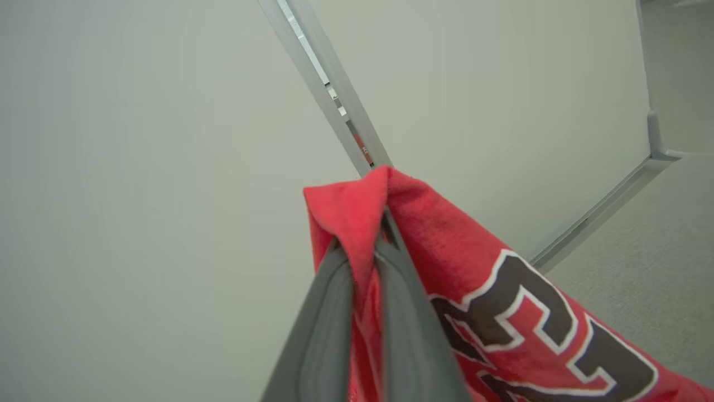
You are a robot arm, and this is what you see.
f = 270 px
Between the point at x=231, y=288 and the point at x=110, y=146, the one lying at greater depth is the point at x=231, y=288.
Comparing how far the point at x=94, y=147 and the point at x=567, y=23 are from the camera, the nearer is the point at x=94, y=147.
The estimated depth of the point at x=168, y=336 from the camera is 22.3 in.
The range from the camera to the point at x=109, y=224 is 19.4 in.
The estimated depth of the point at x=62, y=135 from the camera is 17.5 in.
